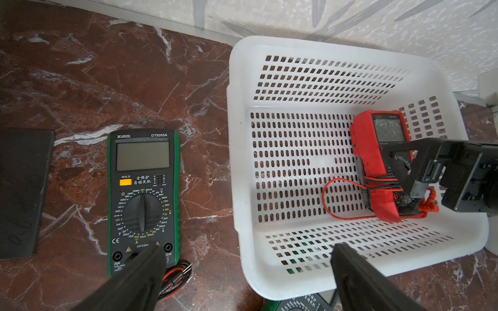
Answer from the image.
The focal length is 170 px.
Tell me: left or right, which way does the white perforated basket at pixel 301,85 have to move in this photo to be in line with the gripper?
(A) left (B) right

A

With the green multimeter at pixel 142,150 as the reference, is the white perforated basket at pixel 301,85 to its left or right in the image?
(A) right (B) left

A

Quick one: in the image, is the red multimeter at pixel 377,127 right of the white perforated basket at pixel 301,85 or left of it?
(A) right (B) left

A

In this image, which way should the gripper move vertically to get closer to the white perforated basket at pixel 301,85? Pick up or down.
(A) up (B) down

A

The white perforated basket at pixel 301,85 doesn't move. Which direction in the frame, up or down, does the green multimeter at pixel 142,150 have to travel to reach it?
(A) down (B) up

B

